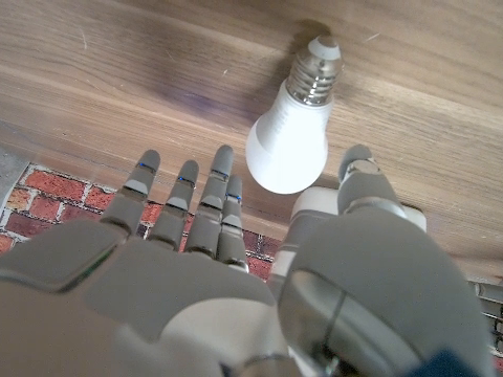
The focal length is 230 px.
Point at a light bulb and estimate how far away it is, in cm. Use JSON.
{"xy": [288, 148], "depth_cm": 14.6}
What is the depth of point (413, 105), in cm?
14.5
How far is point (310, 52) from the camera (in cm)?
11.4
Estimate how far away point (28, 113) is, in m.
0.352
